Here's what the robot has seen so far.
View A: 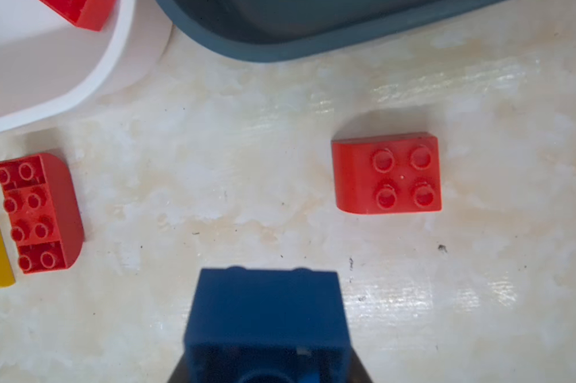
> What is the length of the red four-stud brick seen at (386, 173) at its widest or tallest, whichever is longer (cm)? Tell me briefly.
Best guess, 4.8 cm.
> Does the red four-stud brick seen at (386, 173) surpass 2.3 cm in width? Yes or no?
Yes
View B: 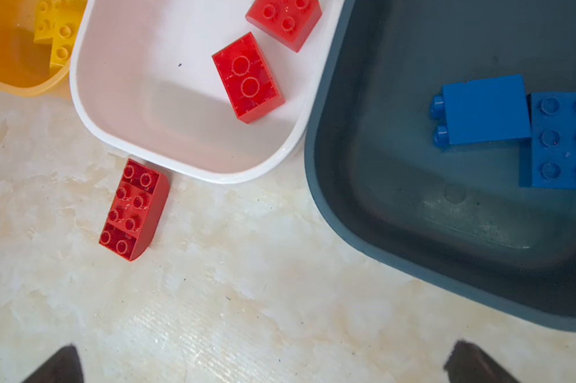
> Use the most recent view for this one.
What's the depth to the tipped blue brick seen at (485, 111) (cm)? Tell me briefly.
Close to 20.2 cm.
